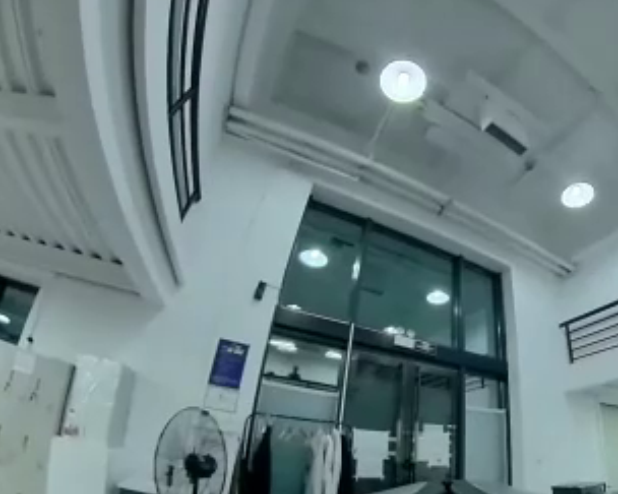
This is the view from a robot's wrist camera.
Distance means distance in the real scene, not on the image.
distance from the point at (x=403, y=190) to the point at (x=383, y=194): 0.37 m
sensor-to-point at (x=338, y=488) distance: 2.47 m
the point at (x=403, y=190)-the point at (x=238, y=450) closer to camera: the point at (x=238, y=450)
